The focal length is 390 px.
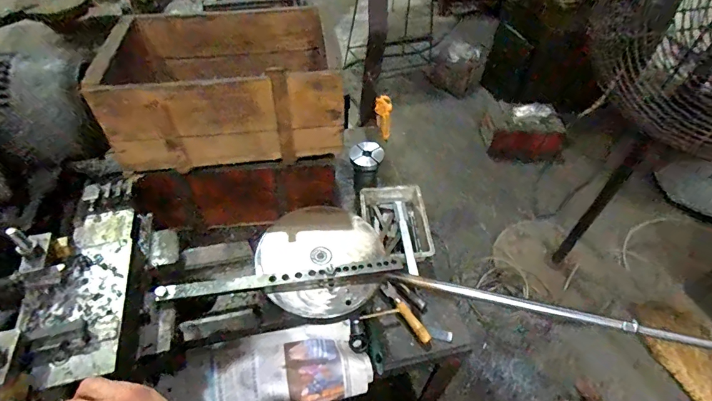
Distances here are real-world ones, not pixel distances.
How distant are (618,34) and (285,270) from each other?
2.202 m

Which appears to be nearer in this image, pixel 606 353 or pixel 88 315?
pixel 88 315

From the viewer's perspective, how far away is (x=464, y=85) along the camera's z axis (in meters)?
2.391

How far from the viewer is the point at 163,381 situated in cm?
54.9

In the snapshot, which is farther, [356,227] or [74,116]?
[74,116]

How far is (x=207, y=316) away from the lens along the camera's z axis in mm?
537

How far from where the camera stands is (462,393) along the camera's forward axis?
4.252 ft

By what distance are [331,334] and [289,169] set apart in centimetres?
28.7

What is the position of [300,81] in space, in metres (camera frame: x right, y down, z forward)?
(-0.080, -0.173, 0.574)

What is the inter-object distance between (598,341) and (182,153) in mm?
1404

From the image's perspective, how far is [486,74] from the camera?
7.853 ft

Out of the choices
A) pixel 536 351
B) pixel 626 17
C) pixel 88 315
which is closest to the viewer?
pixel 88 315

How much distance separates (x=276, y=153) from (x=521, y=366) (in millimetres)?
1200

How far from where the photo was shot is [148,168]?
2.154 feet

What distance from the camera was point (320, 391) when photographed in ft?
1.954

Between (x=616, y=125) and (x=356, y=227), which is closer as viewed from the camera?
(x=356, y=227)

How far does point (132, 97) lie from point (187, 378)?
0.411 meters

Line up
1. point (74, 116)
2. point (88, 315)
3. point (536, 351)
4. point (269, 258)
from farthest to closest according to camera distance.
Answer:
1. point (536, 351)
2. point (74, 116)
3. point (269, 258)
4. point (88, 315)

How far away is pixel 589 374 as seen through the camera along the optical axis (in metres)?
1.289

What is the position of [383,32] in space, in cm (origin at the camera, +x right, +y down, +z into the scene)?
(16.5, -102.4, 240.2)

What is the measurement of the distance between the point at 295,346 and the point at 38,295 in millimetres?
336

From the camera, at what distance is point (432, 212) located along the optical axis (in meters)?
1.906

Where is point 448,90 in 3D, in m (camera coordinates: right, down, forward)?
(0.558, -0.663, 2.389)
